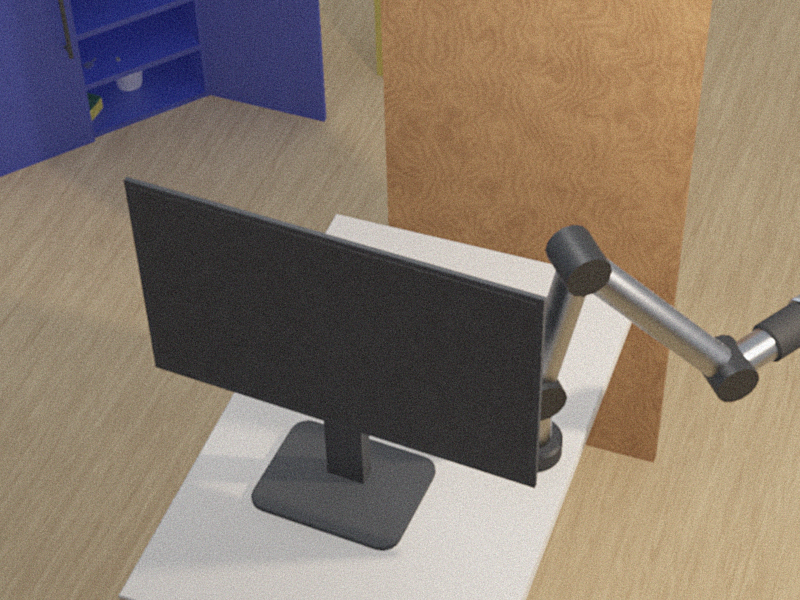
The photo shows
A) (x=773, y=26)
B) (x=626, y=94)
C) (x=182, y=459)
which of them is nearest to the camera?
(x=626, y=94)

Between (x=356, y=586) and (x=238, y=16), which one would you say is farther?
(x=238, y=16)

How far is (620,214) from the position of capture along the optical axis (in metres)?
3.04

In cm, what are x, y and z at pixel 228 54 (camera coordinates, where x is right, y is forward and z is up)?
(-38.7, 412.7, 55.4)

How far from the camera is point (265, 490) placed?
250.2 cm

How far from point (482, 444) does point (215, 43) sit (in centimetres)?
201.9

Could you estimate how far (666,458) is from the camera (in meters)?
3.45

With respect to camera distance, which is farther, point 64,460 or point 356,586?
point 64,460

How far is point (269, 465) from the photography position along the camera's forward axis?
99.71 inches

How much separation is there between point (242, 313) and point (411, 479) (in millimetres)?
358

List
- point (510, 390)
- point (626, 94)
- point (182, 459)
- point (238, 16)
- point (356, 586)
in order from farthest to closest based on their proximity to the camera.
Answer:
point (238, 16) > point (182, 459) > point (626, 94) > point (356, 586) > point (510, 390)

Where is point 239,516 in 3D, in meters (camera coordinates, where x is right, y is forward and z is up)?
(-0.218, 2.484, -0.294)

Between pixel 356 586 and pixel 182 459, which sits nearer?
pixel 356 586

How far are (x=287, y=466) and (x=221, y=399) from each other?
106.3cm

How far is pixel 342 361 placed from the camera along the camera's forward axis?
2325 mm

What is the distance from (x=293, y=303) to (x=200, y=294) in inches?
5.52

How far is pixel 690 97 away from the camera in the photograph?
2.82 m

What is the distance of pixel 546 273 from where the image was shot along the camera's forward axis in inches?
110.33

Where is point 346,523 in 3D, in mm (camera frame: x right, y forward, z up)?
(-72, 2459, -301)

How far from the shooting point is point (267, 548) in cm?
244.4

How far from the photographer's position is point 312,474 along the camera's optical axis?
2.52m

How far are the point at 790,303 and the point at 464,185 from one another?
773mm

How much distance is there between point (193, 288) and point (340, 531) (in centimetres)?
38.8
